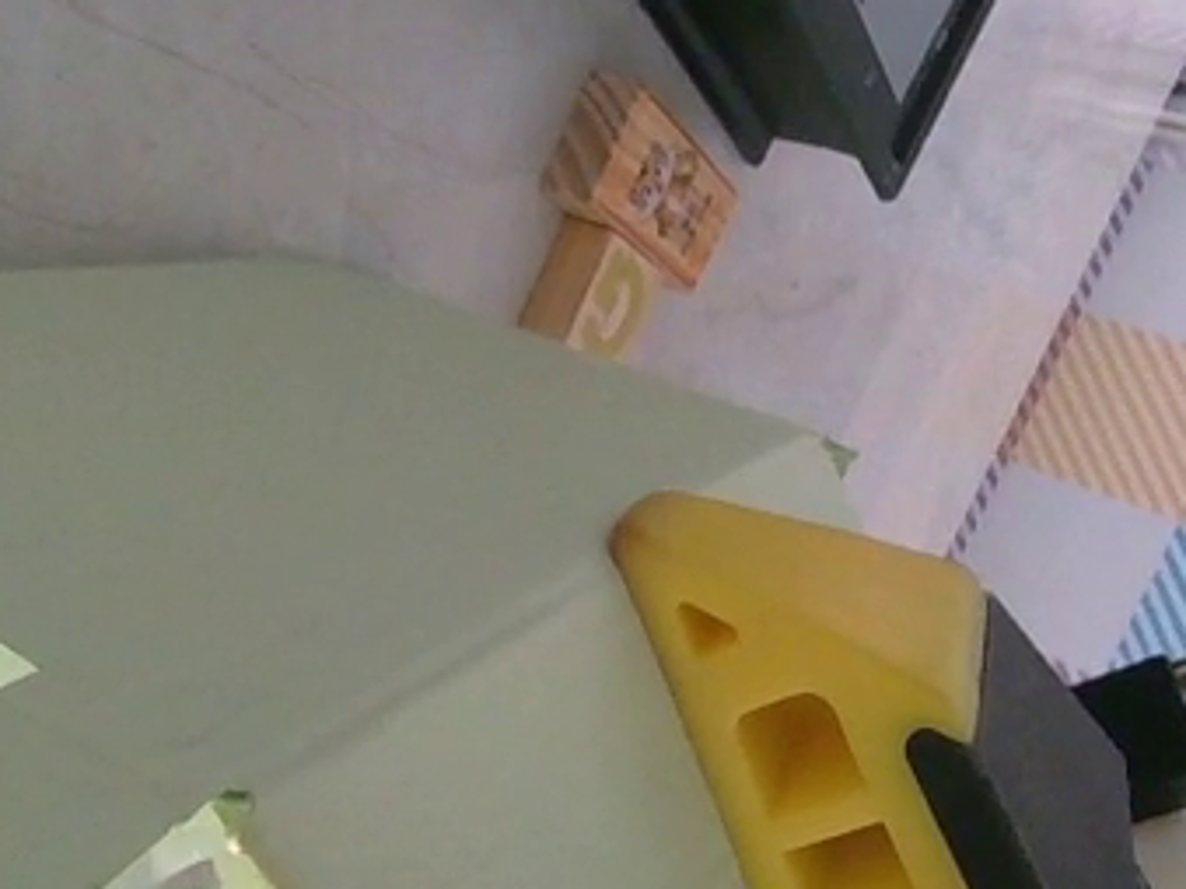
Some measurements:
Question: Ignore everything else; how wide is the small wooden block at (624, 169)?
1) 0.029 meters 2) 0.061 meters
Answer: 1

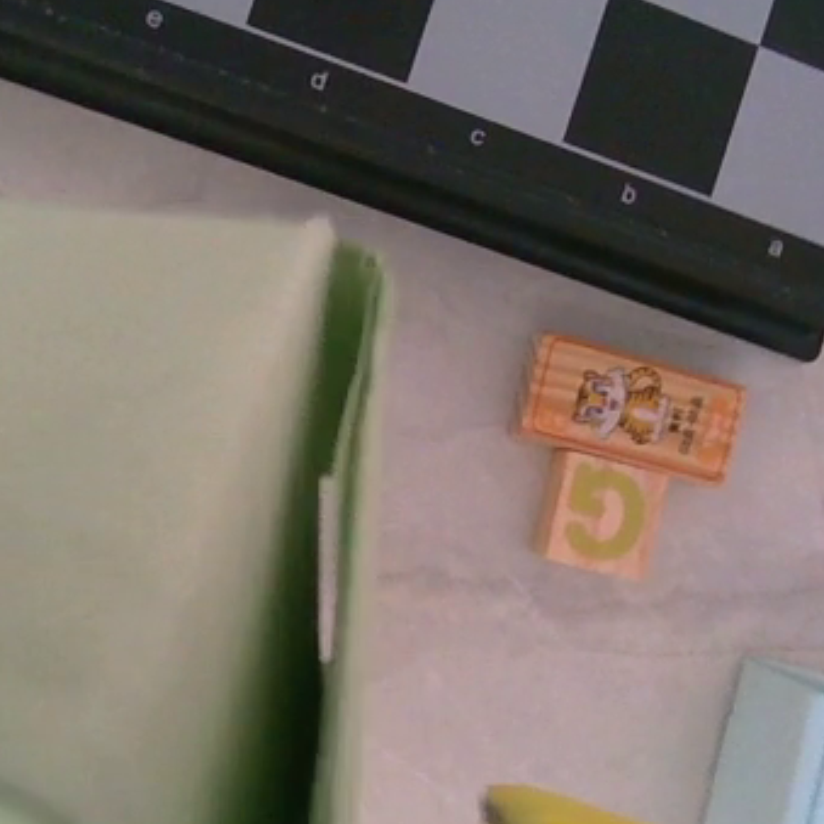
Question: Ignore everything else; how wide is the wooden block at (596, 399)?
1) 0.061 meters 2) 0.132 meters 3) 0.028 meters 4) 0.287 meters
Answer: 3

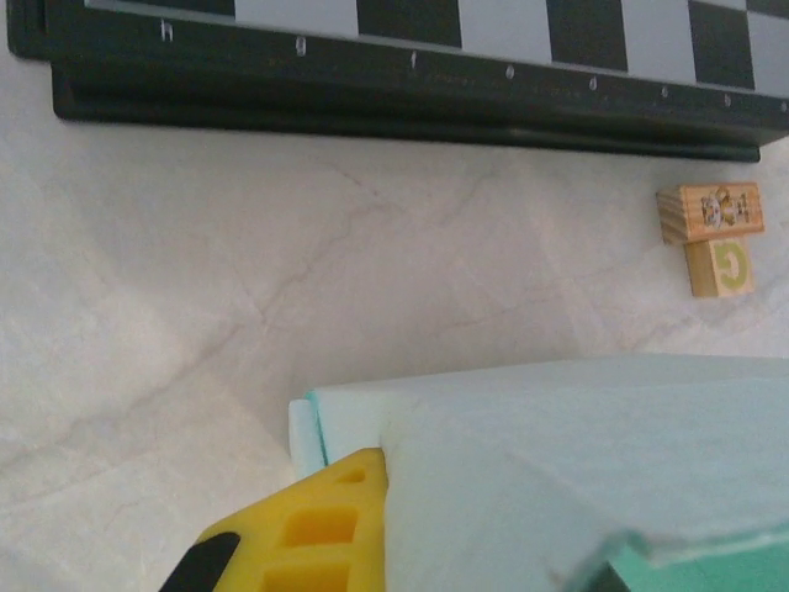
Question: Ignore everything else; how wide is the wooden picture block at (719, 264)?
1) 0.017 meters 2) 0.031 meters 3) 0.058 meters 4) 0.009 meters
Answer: 2

